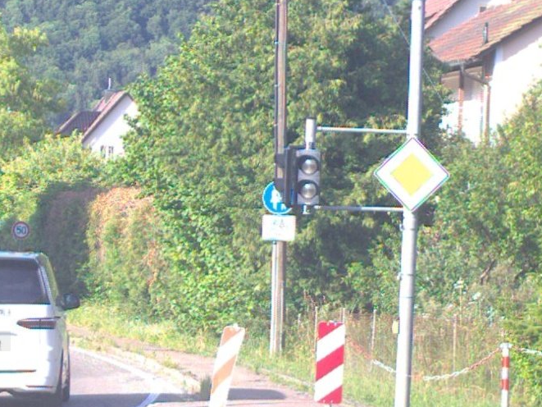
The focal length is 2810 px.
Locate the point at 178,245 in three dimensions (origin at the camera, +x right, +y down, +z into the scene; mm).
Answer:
(-2244, 1018, 67846)

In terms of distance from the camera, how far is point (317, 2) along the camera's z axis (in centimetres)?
5328

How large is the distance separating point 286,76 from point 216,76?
1.33 meters

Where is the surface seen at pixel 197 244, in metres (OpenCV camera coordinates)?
(-1.55, 0.86, 59.12)

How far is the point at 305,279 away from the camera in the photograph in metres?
51.0

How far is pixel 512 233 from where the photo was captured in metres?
47.3

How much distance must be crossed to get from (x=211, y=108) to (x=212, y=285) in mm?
5790

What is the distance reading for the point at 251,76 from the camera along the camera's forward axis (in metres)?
52.8

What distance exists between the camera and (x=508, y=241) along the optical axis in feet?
154

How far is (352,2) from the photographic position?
53153 mm

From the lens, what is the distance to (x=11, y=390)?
106 ft

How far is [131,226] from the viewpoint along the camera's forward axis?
7251cm

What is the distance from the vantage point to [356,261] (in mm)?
52762

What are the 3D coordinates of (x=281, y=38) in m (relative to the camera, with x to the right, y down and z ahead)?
(0.20, -3.07, 52.82)
